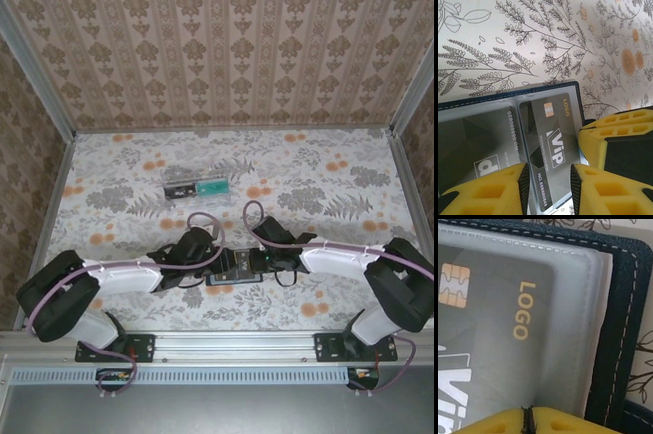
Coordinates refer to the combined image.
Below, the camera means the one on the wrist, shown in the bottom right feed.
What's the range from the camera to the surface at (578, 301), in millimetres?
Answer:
Around 88mm.
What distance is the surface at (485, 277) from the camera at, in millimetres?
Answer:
Around 94mm.
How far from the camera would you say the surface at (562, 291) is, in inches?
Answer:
Around 3.5in.
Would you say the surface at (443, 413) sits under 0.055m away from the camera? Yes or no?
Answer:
No.
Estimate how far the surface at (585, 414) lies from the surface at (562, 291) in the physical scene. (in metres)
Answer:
Around 0.032m.
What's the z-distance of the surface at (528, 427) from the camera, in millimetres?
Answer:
Around 81mm.
